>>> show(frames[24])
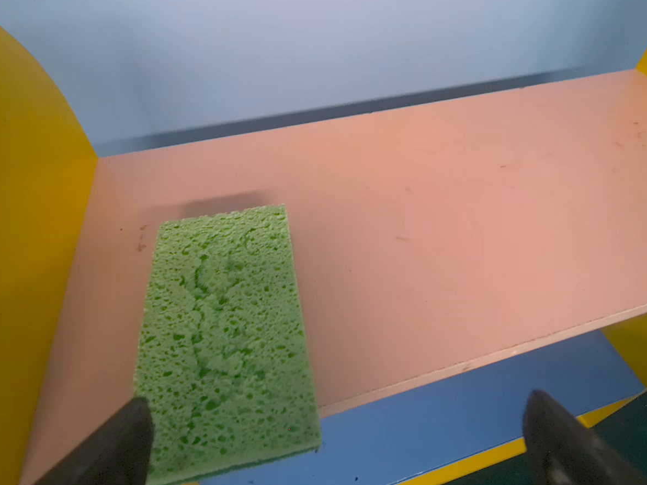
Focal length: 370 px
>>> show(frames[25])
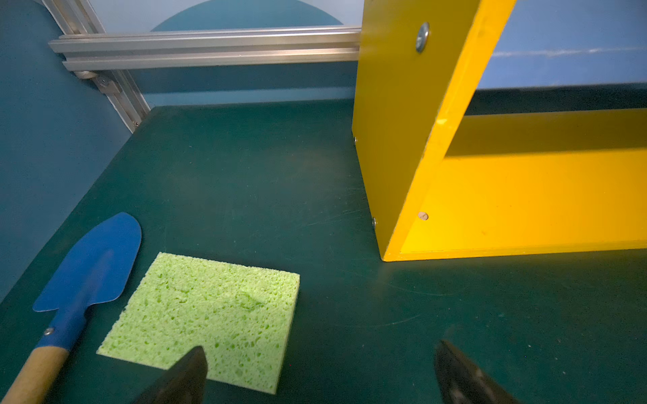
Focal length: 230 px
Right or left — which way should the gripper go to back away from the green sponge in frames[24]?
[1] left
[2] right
2
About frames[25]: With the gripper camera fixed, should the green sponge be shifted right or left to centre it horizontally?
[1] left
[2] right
2
